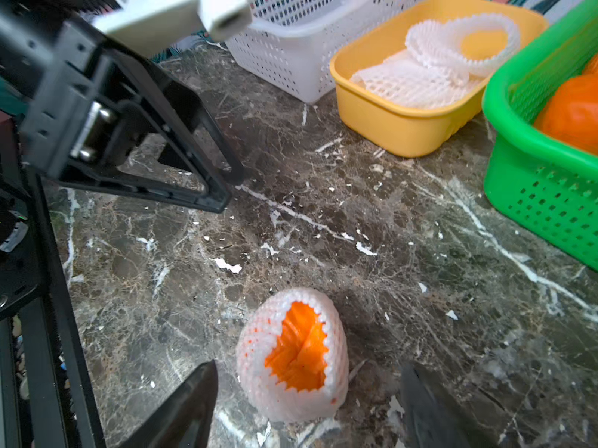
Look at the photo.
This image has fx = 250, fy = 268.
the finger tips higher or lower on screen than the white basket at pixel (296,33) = lower
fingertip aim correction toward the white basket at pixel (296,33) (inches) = 0.5 to the left, then 5.6 up
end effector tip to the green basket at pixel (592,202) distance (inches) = 8.3
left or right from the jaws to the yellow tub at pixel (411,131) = right
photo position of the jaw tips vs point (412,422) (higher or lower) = higher
